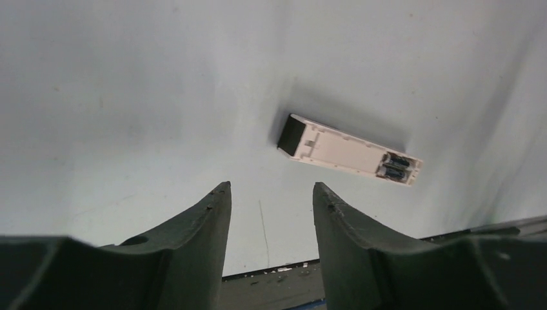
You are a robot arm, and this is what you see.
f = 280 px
Pixel [284, 171] has a depth from the camera of 22.1 cm.
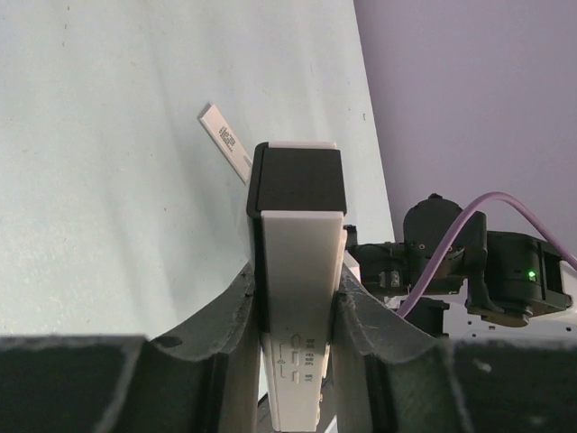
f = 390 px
Pixel [210, 221] has a depth from the camera of 40.5 cm.
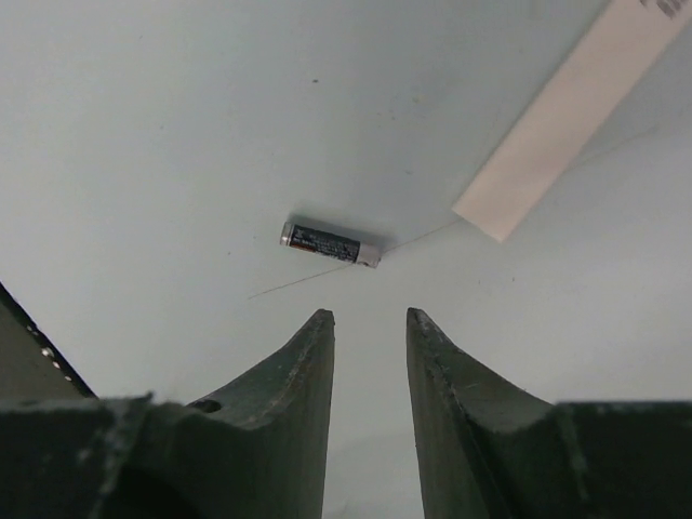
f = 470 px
Pixel [413, 181] has a depth from the camera of 19.1 cm.
